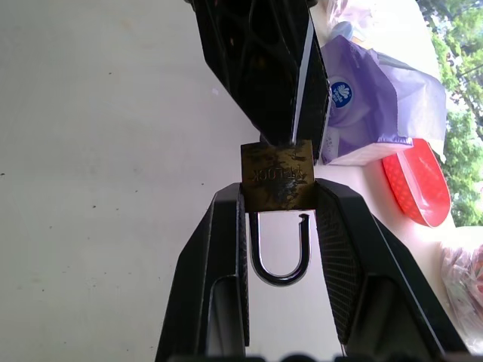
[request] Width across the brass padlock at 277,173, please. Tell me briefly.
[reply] About 2.3 centimetres across.
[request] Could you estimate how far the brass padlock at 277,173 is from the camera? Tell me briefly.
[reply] Approximately 9.9 centimetres.
